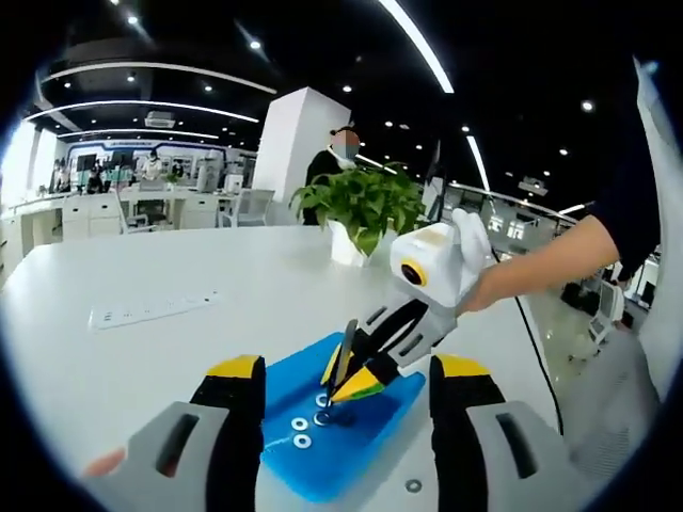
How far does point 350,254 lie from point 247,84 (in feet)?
12.761

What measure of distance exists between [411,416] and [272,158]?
3627 mm

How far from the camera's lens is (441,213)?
1.902 meters

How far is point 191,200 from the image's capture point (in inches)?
78.12

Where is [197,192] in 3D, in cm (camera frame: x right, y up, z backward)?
(-209.8, 91.6, -260.2)

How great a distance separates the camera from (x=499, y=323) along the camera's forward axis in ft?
1.482

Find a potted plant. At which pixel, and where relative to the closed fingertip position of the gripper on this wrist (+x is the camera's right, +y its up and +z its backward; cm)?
(358, 203), offset (2.9, 20.7, -49.1)

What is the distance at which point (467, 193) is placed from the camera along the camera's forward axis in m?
5.083

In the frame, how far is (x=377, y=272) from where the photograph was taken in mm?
701

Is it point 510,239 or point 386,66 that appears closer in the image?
point 386,66

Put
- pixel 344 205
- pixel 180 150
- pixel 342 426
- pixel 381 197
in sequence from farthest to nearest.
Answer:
1. pixel 180 150
2. pixel 344 205
3. pixel 381 197
4. pixel 342 426

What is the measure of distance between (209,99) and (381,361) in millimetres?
5258

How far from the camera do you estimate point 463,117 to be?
278.7 cm

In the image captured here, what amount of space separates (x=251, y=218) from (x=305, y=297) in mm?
2261

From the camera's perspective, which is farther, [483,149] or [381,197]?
[483,149]

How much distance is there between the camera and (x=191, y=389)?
0.170m

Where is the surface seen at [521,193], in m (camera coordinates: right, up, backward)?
(4.413, 1.606, -4.266)

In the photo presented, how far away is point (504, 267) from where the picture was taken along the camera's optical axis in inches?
8.06
